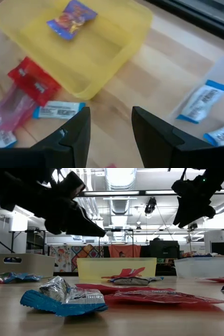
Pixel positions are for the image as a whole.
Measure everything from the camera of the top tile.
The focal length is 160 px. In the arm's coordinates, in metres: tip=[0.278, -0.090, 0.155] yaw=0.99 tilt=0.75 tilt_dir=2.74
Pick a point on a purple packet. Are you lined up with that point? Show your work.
Purple packet: pixel (72, 14)
Where the gripper would land if lowered straight down: (124, 137)
Offset right in the image ≈ -0.095 m
Offset up in the image ≈ 0.250 m
Image right, in the arm's axes = (cos(yaw), sin(yaw)) = (cos(0.99), sin(0.99)) = (0.549, 0.836)
Image up, in the arm's axes = (-sin(yaw), cos(yaw)) = (-0.836, 0.549)
Move = offset right · image right + offset up · image up = -0.095 · (0.549, 0.836) + 0.250 · (-0.836, 0.549) = (-0.261, 0.058) m
Goal = tip + move = (0.278, -0.090) + (-0.261, 0.058) = (0.017, -0.032) m
Distance to move = √((-0.261)² + 0.058²) = 0.267 m
Lined up (within 0.02 m)? 0.267 ≥ 0.02, so no
